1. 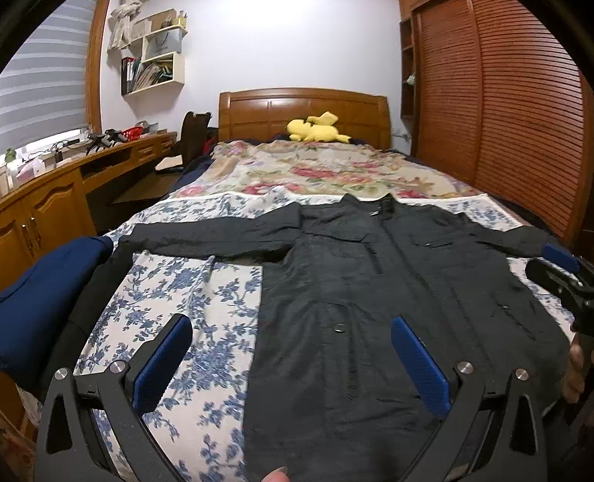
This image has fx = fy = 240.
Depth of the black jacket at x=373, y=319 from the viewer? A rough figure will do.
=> Estimated at 11 inches.
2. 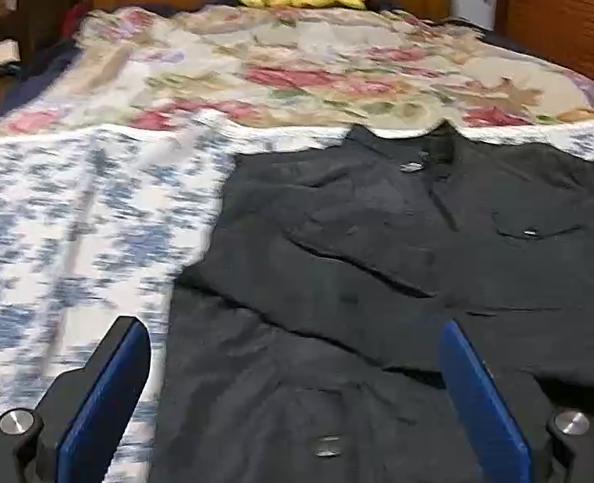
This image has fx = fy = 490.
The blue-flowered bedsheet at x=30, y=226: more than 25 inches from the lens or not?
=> No
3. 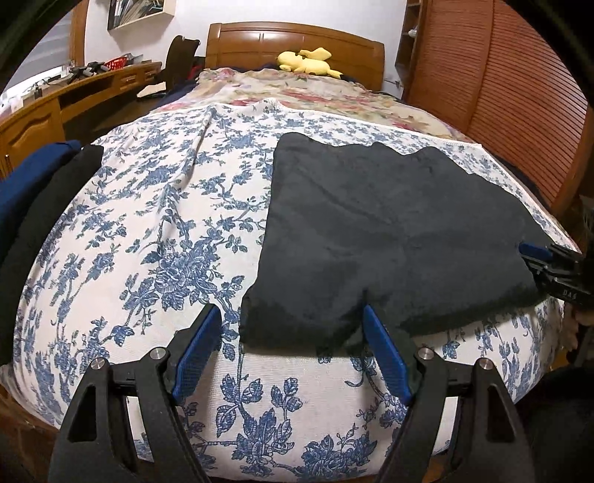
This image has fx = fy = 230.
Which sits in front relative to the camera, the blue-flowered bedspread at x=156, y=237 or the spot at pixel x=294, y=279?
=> The spot at pixel x=294, y=279 is closest.
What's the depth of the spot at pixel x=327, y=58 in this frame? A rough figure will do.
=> Roughly 49 inches from the viewpoint.
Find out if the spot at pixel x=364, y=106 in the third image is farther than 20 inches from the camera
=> Yes
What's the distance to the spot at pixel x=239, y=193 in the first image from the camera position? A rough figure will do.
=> Its depth is about 29 inches.
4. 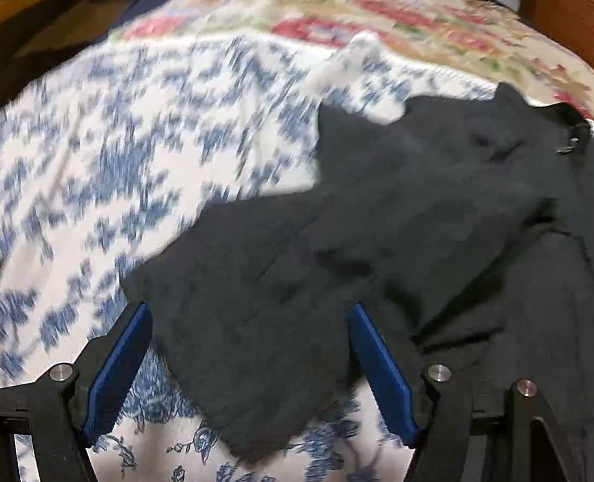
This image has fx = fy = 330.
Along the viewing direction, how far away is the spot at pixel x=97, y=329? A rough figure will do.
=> Estimated at 6 inches.
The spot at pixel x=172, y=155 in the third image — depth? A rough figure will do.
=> The camera is 12 inches from the spot at pixel x=172, y=155 in the third image.
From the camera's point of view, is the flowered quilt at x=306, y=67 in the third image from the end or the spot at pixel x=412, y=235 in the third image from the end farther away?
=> The flowered quilt at x=306, y=67 in the third image from the end, I'd say.
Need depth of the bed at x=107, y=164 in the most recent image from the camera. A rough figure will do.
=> Roughly 9 inches.
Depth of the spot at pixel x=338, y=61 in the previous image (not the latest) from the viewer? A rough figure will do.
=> I'd estimate 52 inches.
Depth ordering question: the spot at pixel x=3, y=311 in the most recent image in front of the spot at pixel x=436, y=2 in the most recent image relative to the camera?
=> Yes
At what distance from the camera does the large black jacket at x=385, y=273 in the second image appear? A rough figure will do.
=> Depth: 15 inches.
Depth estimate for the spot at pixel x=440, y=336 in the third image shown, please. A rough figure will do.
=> 5 inches or so.
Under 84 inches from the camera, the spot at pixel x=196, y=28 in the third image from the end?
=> Yes
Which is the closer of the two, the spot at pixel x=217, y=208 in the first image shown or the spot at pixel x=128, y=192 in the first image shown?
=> The spot at pixel x=217, y=208 in the first image shown, by the look of it.
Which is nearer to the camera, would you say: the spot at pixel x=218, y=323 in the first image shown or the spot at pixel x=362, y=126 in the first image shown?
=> The nearer one is the spot at pixel x=218, y=323 in the first image shown.
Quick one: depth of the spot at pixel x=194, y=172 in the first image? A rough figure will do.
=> Around 42 inches.
